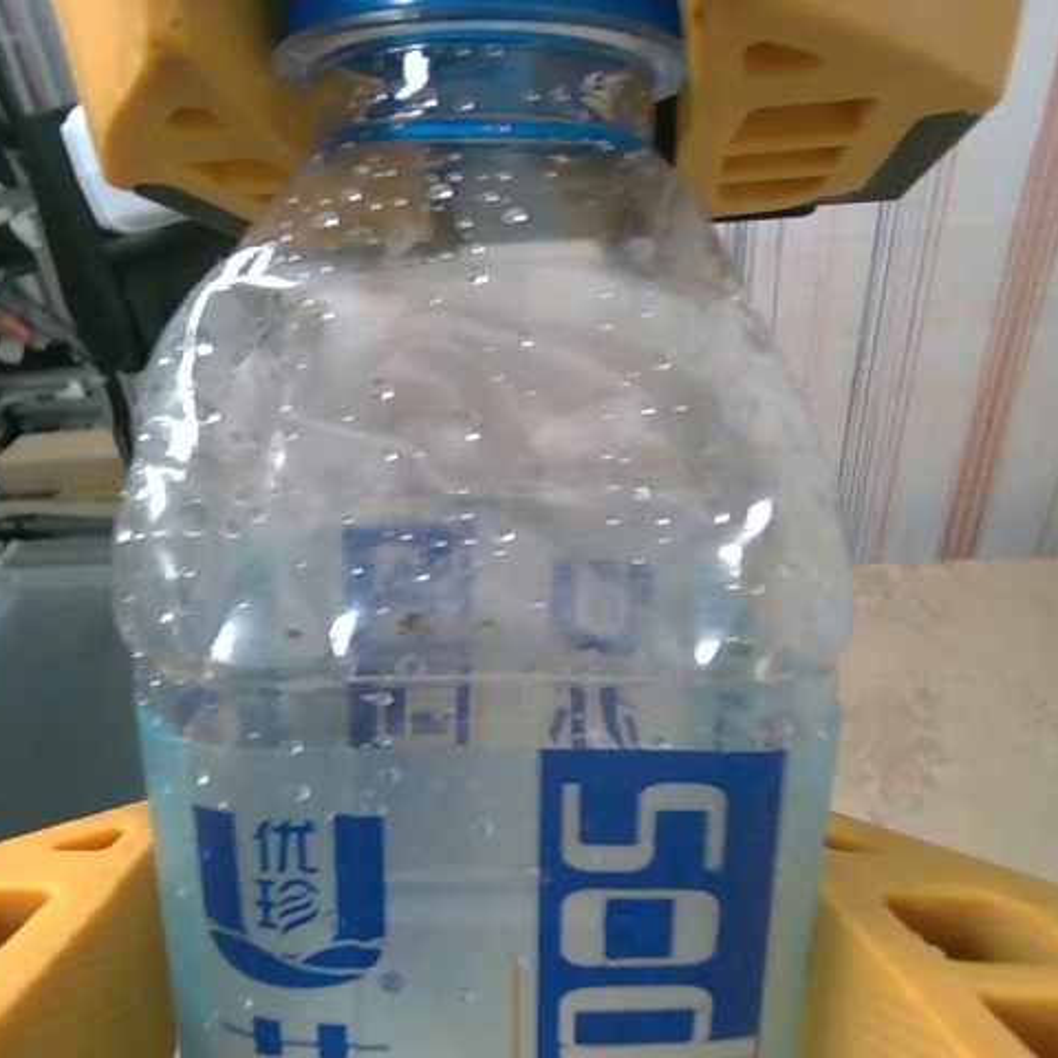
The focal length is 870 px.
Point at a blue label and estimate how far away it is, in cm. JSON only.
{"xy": [657, 843], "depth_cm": 6.0}
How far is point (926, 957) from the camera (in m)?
0.061
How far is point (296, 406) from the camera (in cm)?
6.3
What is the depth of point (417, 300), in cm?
6.5
